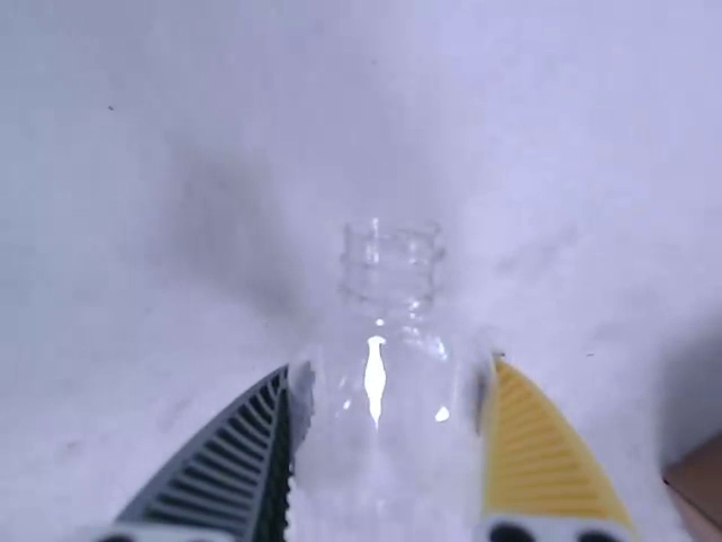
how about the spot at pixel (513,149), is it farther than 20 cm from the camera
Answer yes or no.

no

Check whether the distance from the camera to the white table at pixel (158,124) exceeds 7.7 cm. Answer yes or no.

yes

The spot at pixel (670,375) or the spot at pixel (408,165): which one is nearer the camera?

the spot at pixel (408,165)

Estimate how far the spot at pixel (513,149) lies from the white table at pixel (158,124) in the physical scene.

approx. 9.5 cm

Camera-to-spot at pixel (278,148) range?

approx. 13.2 cm

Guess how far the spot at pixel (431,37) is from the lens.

approx. 13.3 cm

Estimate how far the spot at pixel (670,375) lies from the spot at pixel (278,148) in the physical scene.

approx. 14.6 cm

